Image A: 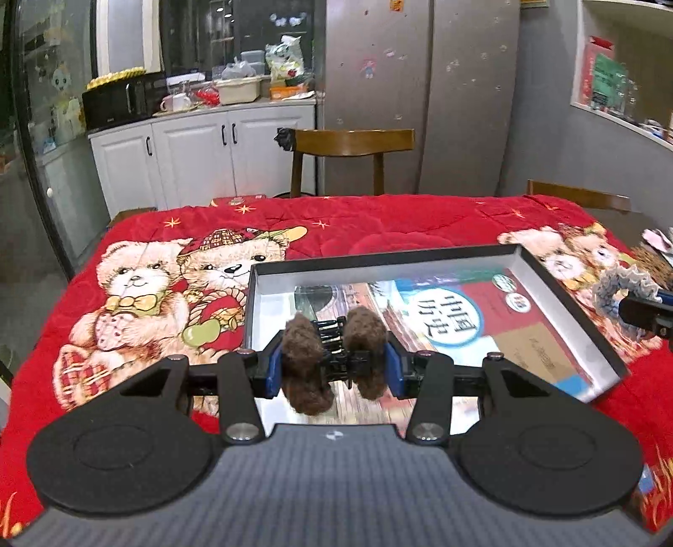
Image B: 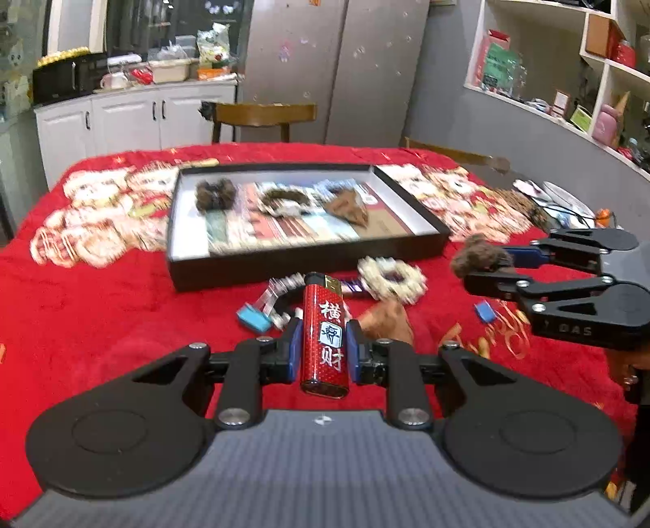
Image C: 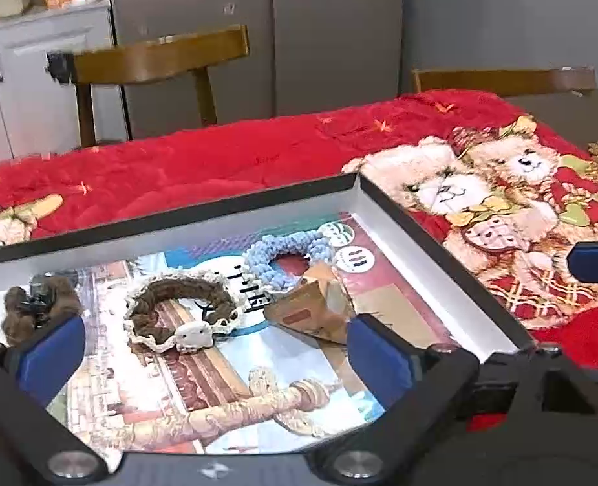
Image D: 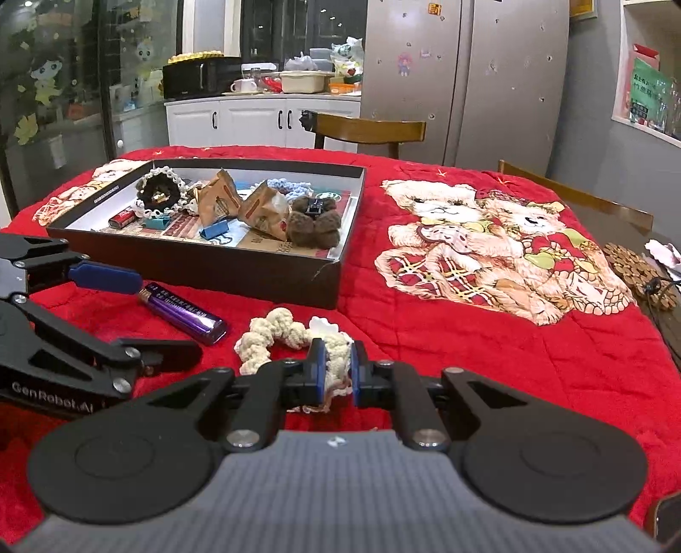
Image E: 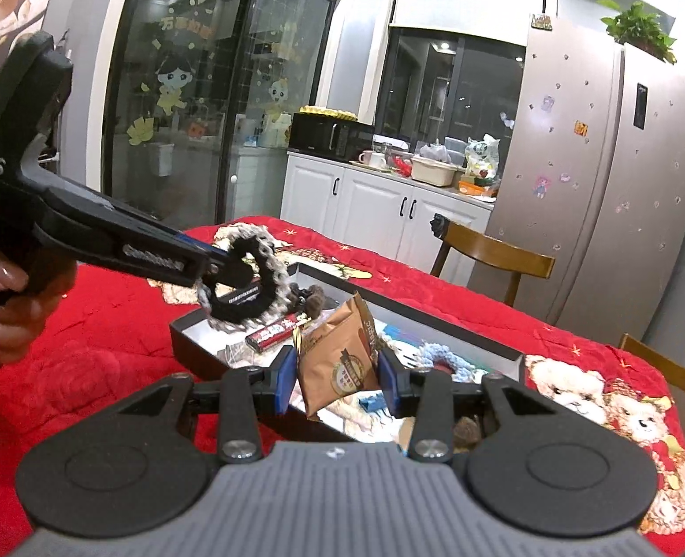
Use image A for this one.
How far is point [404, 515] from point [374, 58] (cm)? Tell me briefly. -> Around 134.8 centimetres, point to point.
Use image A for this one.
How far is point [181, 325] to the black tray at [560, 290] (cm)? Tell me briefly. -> Close to 40.4 centimetres.
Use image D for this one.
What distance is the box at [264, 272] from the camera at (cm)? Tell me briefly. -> 20.9 centimetres or so.
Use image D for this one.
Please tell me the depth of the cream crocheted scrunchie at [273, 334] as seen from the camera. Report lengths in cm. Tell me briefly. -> Roughly 16.2 centimetres from the viewpoint.
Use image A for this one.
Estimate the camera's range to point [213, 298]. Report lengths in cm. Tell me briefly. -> Looks like 31.6 centimetres.
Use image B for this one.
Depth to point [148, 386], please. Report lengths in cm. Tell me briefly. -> Around 6.3 centimetres.
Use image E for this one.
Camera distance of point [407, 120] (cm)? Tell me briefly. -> Roughly 214.8 centimetres.
